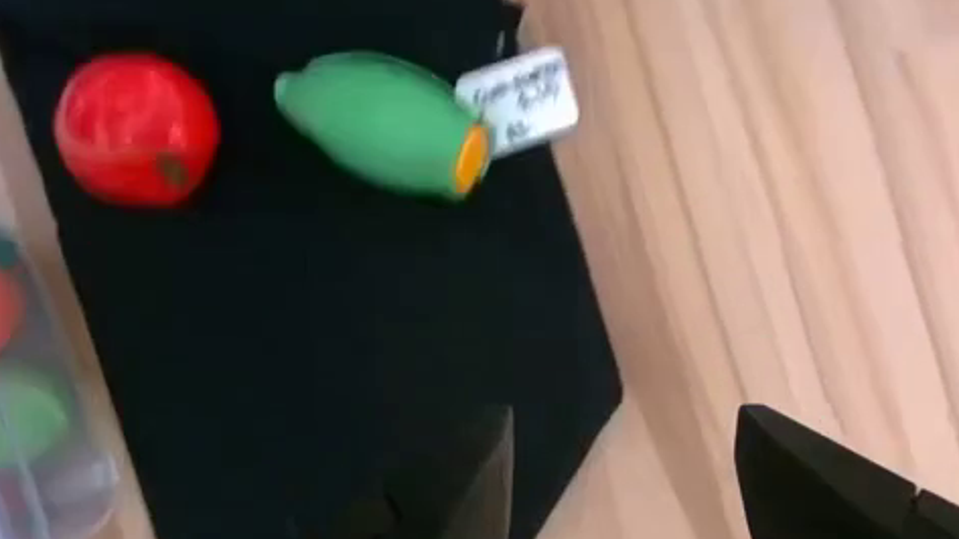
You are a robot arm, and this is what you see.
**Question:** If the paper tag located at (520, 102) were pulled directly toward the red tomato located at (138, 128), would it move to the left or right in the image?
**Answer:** left

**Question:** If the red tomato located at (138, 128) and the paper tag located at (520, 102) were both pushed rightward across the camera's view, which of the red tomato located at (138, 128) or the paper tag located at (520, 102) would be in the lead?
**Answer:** the paper tag

